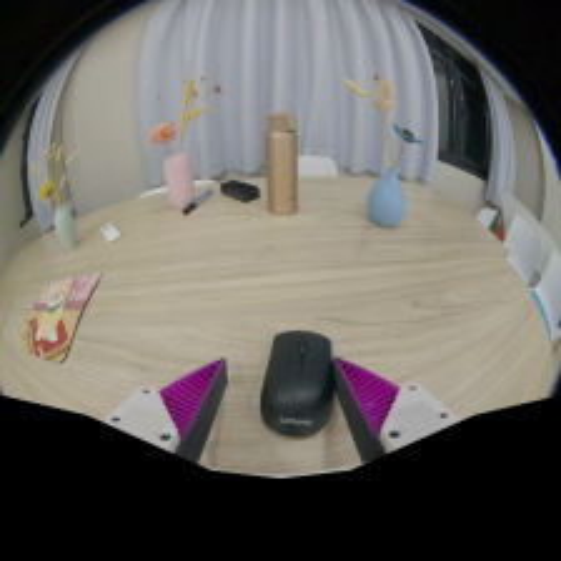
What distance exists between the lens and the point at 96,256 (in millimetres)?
358

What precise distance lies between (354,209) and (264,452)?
50.8 centimetres

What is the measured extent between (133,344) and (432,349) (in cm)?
35.6

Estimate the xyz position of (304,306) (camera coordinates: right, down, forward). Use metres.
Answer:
(0.028, 0.032, 0.262)

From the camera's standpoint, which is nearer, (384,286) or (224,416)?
(224,416)

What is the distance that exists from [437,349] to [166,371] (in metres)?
0.307

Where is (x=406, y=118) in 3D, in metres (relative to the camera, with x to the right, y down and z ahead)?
(0.717, -0.914, 0.814)

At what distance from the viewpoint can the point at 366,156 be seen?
1.004 m

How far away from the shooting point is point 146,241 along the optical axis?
38.7 centimetres

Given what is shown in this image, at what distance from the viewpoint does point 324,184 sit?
0.643m

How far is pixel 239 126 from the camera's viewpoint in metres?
0.842

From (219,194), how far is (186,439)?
611 millimetres

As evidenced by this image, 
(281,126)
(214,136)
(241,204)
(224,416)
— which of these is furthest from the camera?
(214,136)

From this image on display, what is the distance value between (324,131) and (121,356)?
1.173 meters

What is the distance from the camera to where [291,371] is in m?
0.149

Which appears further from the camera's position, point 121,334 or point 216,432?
point 121,334

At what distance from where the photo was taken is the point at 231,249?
35.6cm

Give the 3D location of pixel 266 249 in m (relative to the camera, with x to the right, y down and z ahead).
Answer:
(-0.023, -0.050, 0.354)

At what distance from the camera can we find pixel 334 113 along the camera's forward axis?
32.94 inches

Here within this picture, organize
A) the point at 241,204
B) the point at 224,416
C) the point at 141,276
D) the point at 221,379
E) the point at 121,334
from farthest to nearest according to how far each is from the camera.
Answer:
1. the point at 241,204
2. the point at 141,276
3. the point at 121,334
4. the point at 224,416
5. the point at 221,379

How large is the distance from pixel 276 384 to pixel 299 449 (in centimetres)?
6.9

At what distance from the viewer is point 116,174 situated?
861 mm

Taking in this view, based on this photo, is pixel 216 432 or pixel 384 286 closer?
pixel 216 432
